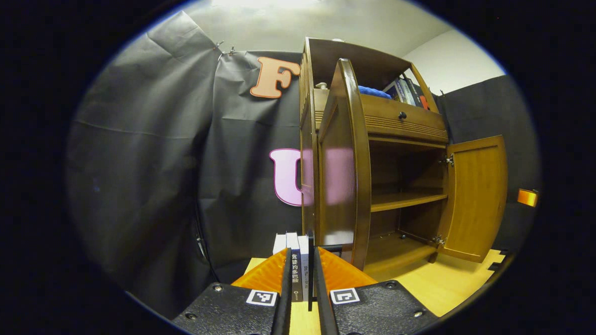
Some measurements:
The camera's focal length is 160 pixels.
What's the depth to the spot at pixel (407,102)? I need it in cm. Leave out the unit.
53.3
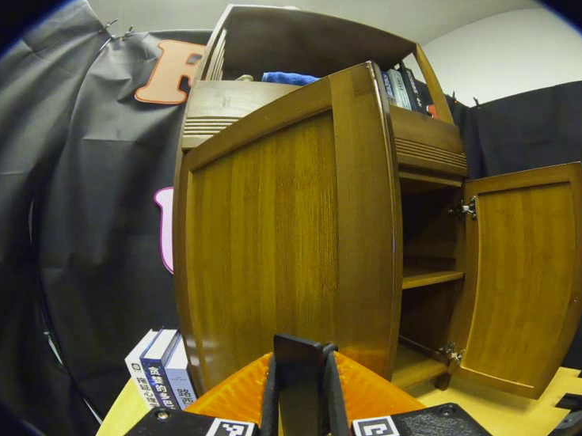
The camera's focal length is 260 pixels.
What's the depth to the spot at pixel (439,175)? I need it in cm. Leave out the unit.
41.8
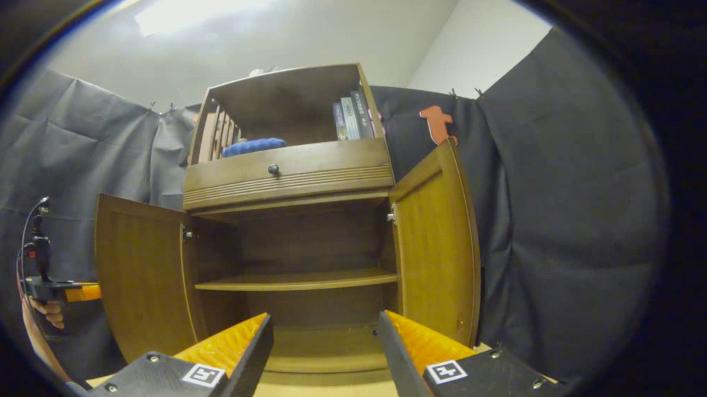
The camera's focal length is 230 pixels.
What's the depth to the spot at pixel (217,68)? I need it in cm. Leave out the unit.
148.1
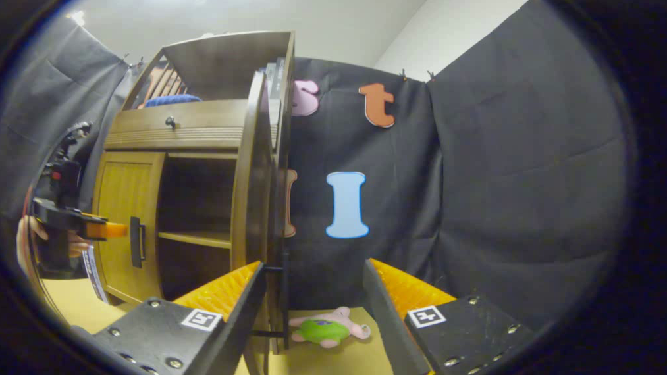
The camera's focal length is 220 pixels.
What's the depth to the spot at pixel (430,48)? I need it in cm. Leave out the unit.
107.2
